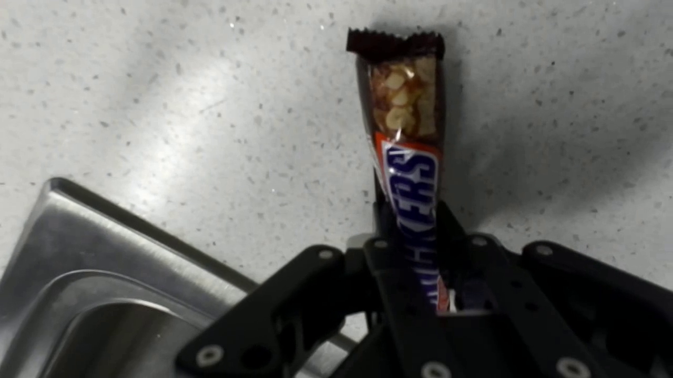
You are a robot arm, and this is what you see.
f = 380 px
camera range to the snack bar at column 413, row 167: 134 millimetres
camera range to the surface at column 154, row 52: 154 millimetres
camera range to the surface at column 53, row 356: 237 millimetres
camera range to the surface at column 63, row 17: 151 millimetres
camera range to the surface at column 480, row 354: 82 millimetres
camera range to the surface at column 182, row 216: 184 millimetres
